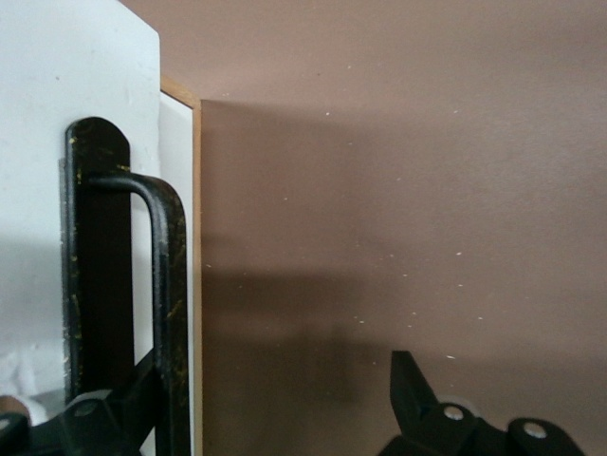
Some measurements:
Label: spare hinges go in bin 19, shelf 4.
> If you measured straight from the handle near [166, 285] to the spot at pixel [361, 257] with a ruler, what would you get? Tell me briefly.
About 6.4 inches, straight-line.
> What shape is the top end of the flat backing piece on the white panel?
It is rounded.
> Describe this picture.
A black handle is fixed to a white door or panel beside a brown surface dotted with pale specks, with dark gripper fingers along the bottom edge.
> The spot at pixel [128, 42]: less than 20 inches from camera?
yes
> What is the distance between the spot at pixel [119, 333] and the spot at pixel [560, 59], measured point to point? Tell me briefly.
11.5 inches
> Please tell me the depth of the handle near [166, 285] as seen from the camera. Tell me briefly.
Depth: 5.0 inches.
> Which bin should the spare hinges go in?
The spare hinges should go in bin 19.
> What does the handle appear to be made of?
Dark painted metal
